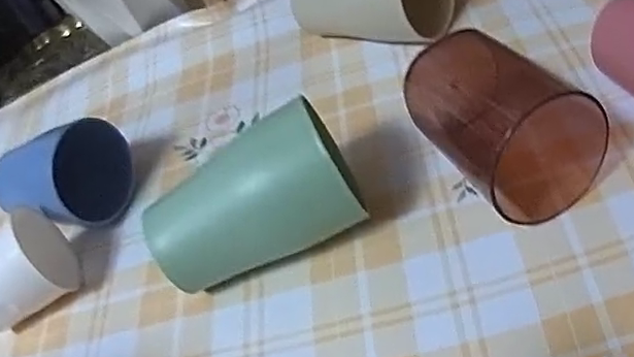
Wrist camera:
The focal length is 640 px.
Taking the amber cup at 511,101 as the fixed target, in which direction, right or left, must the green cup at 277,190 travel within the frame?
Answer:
right
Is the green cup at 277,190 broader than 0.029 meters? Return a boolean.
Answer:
true
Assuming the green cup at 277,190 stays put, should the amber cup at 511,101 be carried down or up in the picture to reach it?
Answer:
down
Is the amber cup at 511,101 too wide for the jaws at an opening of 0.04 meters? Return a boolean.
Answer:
true
